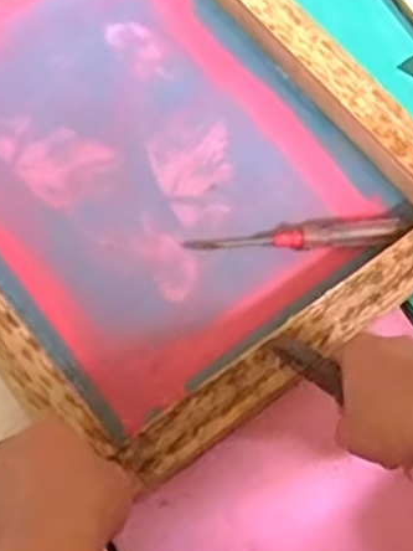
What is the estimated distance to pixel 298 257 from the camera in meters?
0.645

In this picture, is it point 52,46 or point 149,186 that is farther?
point 52,46

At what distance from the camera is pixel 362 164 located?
26.88 inches

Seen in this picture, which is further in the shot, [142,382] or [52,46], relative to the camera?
[52,46]

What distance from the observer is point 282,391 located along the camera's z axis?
23.56 inches

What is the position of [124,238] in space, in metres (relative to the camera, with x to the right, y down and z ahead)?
(-0.064, -0.029, 0.658)

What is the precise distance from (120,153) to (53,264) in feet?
0.367

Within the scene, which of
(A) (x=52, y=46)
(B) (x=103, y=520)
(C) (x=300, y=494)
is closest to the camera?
(B) (x=103, y=520)

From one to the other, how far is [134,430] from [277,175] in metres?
0.237

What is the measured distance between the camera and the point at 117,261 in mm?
652

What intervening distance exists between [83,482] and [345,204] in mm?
329

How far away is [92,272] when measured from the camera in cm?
64.7

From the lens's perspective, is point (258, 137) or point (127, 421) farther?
point (258, 137)

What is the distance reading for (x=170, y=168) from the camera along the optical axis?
685mm

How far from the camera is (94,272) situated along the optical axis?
0.648 m

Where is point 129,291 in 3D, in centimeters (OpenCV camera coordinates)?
(-5.9, 1.2, 64.4)

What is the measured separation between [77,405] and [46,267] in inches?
4.78

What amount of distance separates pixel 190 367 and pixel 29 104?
0.269 m

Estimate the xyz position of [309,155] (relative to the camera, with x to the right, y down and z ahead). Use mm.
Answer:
(85, -99, 690)

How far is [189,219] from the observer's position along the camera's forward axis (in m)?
0.668

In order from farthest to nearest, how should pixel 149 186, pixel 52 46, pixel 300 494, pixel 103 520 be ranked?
pixel 52 46 > pixel 149 186 > pixel 300 494 > pixel 103 520

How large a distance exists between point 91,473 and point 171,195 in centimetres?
27.5

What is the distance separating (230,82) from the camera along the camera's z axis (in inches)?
28.28
